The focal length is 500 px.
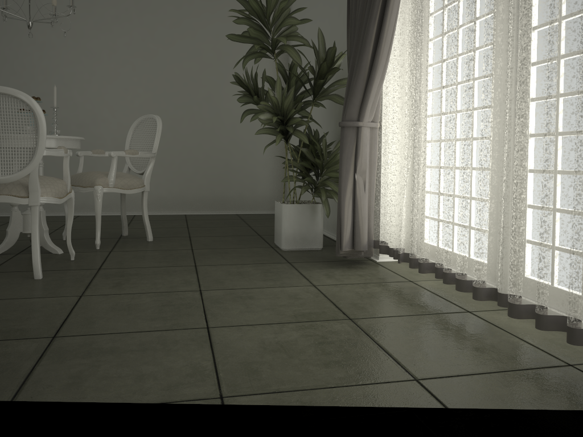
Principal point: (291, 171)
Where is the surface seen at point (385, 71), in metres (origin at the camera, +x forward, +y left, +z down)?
(3.04, -0.57, -0.60)

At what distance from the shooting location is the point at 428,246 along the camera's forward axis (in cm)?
268

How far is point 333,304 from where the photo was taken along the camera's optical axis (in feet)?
7.96

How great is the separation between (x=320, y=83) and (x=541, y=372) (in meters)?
2.37

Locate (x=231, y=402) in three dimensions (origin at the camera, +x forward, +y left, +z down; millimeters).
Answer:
(1439, 172, 662)

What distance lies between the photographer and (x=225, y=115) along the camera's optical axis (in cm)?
619

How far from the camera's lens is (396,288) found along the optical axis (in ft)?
8.97

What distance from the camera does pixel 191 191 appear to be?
20.1ft

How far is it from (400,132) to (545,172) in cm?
128

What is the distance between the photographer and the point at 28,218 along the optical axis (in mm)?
3551

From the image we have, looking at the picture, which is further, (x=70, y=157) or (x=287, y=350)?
(x=70, y=157)

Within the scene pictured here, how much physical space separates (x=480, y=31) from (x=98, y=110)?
4756mm

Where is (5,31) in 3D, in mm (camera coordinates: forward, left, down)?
(5617, 3190, -1559)

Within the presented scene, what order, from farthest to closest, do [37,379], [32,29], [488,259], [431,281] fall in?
[32,29] > [431,281] > [488,259] > [37,379]

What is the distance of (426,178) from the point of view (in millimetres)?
2654

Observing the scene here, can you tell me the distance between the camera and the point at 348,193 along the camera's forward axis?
10.6 feet

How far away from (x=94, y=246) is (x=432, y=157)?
2.65 metres

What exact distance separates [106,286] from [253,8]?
6.96ft

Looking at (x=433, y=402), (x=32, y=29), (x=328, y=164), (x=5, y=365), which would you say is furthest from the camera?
(x=32, y=29)

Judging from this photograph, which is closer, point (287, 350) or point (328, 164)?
point (287, 350)

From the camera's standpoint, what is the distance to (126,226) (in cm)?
439

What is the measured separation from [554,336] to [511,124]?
869 millimetres
